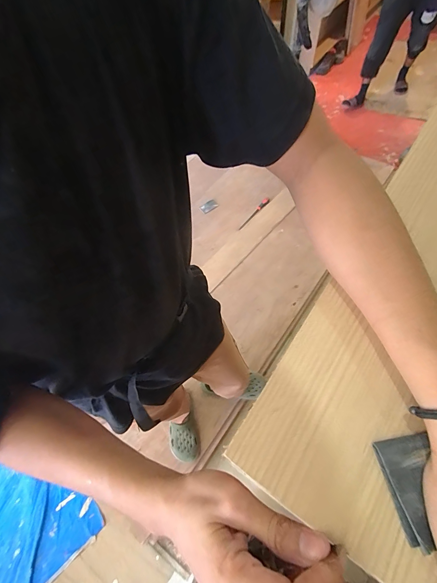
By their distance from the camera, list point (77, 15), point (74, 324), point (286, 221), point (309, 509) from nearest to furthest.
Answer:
point (77, 15), point (309, 509), point (74, 324), point (286, 221)

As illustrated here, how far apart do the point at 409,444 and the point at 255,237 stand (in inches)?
63.89

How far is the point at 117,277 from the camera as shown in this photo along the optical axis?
10.91 inches

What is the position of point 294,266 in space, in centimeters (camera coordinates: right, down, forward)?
(41.2, -13.4, 160.7)

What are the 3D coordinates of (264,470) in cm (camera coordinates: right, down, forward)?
(3.0, 11.6, 19.1)

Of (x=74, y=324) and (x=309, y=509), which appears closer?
(x=309, y=509)

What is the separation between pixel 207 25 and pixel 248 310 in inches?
53.17

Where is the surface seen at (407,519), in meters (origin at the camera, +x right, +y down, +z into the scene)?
(0.110, 0.133, 0.172)

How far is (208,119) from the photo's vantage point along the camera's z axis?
24.5 centimetres

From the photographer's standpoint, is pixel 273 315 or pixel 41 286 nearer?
pixel 41 286

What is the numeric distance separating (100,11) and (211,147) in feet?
0.418

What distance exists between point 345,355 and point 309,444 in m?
0.071

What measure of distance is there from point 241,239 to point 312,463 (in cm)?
164.2

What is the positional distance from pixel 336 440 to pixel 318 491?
0.033 meters

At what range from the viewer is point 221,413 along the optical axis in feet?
4.043

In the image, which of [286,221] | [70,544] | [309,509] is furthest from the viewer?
[286,221]

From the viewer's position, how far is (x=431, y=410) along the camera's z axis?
6.97 inches

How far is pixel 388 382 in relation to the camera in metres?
0.216

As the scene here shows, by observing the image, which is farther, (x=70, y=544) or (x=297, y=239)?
(x=297, y=239)

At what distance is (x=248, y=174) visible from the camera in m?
2.013

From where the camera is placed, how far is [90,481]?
248 millimetres

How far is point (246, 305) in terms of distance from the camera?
1.519m

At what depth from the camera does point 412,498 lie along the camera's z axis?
0.176 metres
